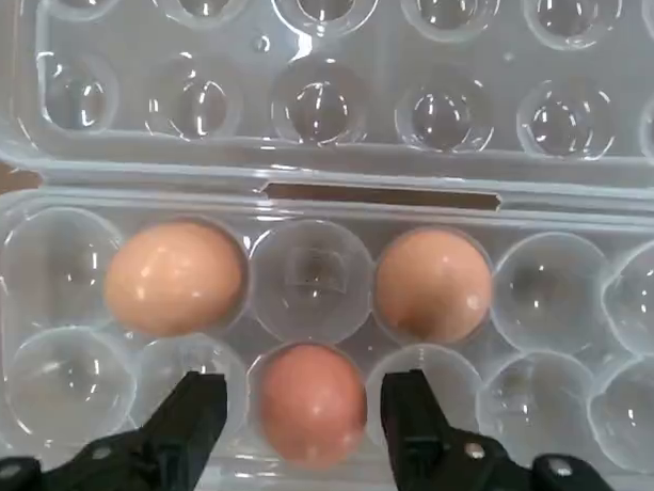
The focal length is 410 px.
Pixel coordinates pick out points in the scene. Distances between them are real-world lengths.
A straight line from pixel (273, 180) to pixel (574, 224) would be 11 cm long.
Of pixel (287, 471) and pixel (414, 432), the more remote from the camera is pixel (287, 471).
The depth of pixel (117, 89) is 16 cm.
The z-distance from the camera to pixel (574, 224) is 15 cm.
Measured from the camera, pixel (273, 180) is 15 cm away.
